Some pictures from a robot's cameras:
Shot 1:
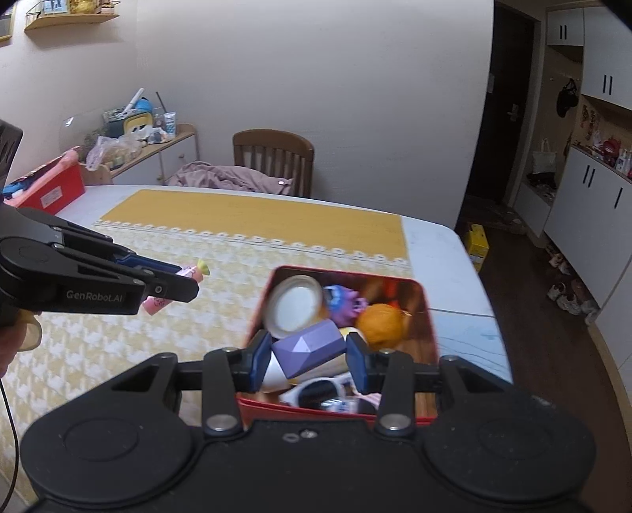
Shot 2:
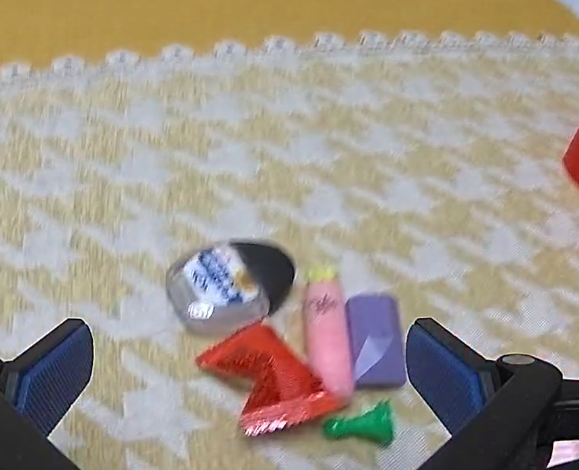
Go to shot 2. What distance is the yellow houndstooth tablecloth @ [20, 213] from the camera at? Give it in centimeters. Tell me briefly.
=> 25.9 centimetres.
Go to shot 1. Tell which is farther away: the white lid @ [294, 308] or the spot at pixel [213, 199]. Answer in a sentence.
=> That would be the spot at pixel [213, 199].
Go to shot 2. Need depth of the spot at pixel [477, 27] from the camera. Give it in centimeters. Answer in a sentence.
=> The depth is 44.5 centimetres.
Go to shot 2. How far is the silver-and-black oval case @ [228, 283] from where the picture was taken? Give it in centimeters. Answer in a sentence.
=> The depth is 23.4 centimetres.
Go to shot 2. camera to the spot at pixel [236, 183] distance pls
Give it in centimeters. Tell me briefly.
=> Estimated at 29.3 centimetres.
